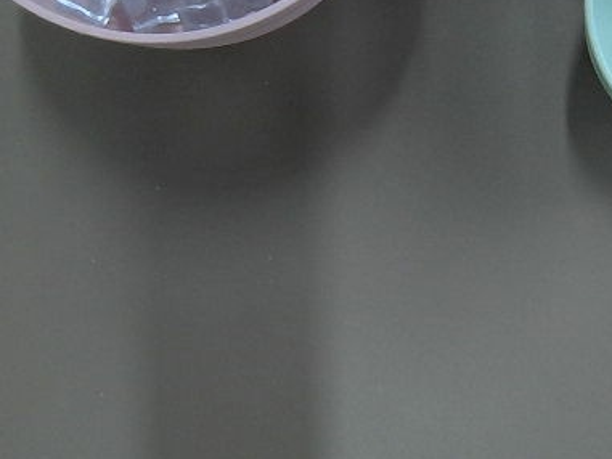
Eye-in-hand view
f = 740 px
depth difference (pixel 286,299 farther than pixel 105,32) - 8 cm.
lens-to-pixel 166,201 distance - 38 cm.
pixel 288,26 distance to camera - 37 cm.
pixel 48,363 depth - 39 cm.
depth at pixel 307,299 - 37 cm.
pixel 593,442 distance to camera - 35 cm.
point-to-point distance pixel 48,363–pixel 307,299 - 13 cm.
